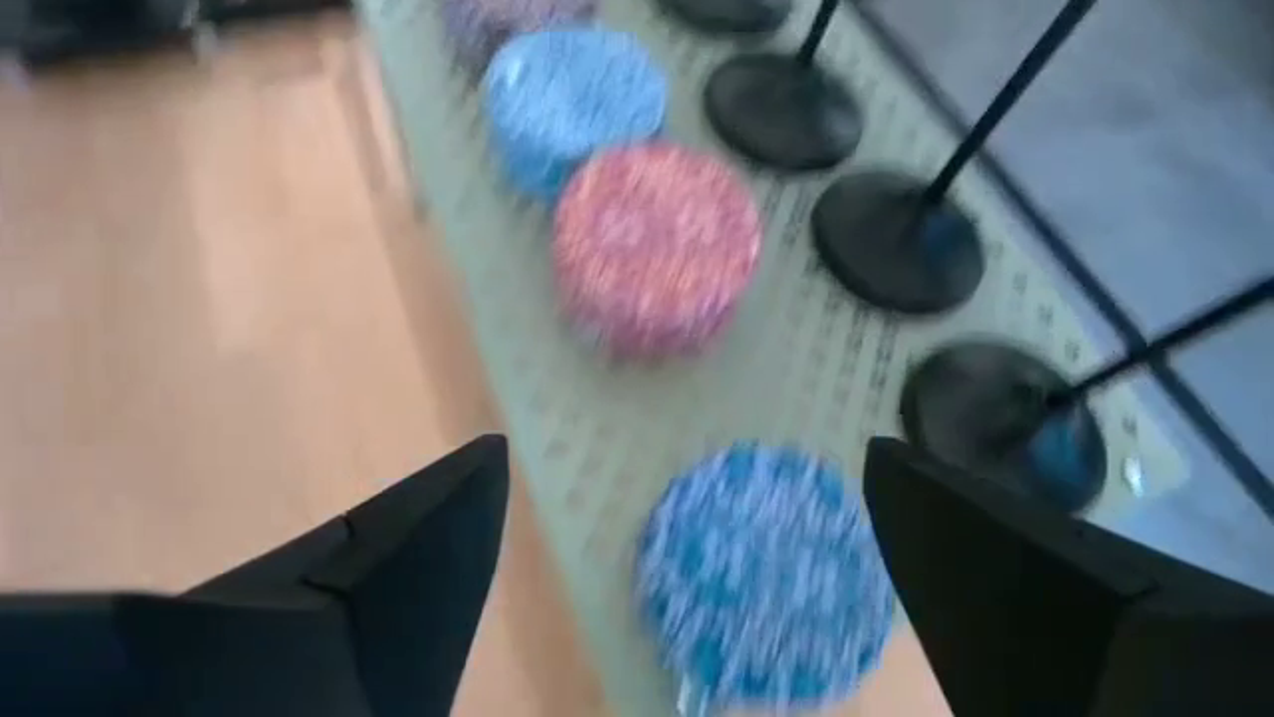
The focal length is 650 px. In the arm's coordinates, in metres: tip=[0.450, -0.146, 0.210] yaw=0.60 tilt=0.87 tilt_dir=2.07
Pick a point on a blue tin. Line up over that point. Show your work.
Blue tin: at (767, 568)
Going straight down, the gripper lands at: (652, 537)
Gap right in the image ≈ 0.026 m
Gap up in the image ≈ -0.008 m
Image right, in the arm's axes = (cos(yaw), sin(yaw)) = (cos(0.60), sin(0.60)) = (0.825, 0.565)
Image up, in the arm's axes = (-sin(yaw), cos(yaw)) = (-0.565, 0.825)
Move = gap right × image right + gap up × image up = 0.026 × (0.825, 0.565) + (-0.008) × (-0.565, 0.825) = (0.026, 0.008) m
Goal = tip + move = (0.450, -0.146) + (0.026, 0.008) = (0.476, -0.138) m
Length of the move = √(0.026² + 0.008²) = 0.027 m
Lined up to begin with (within 0.02 m)? 0.027 ≥ 0.02, so no
